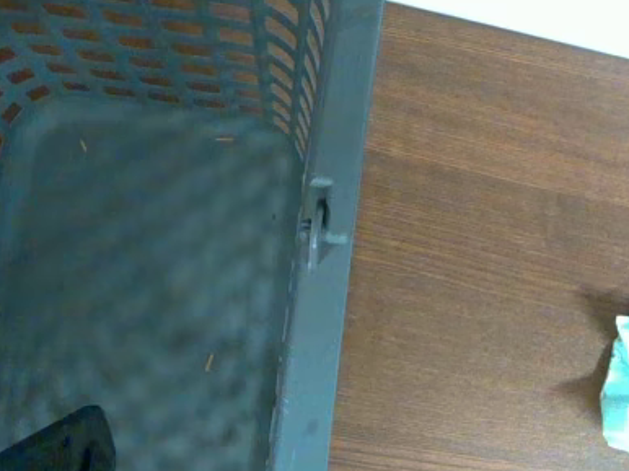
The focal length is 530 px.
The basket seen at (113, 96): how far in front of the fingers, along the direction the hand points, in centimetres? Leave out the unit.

36.9

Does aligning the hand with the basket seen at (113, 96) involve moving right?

No.

